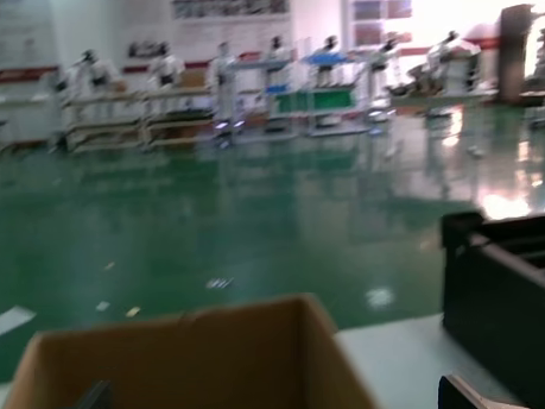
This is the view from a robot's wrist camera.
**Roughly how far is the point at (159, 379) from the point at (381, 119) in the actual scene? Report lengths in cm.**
704.7 cm.

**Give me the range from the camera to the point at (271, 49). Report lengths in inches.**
273.4 in.

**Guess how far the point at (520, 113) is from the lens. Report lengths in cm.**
677.5 cm.

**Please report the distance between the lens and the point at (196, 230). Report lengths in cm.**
369.1 cm.

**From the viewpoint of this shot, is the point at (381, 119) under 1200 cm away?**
Yes.

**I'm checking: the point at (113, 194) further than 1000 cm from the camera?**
No.

